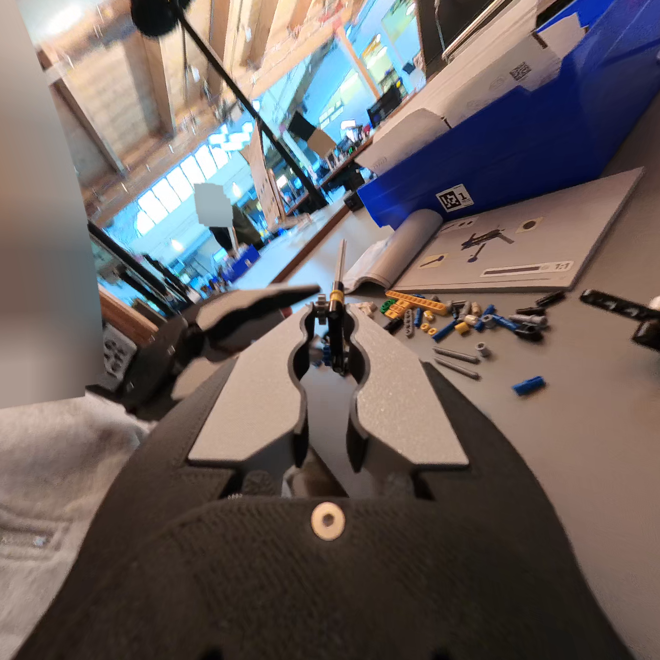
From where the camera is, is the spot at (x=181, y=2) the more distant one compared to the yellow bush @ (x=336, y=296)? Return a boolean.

True

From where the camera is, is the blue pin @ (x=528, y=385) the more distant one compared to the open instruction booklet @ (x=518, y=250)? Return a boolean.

False

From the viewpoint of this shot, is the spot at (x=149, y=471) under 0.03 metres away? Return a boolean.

False

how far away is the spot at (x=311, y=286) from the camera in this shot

About 170 millimetres.

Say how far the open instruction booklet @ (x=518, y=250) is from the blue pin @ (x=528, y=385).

That's roughly 140 millimetres.

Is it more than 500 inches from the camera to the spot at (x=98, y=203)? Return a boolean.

False

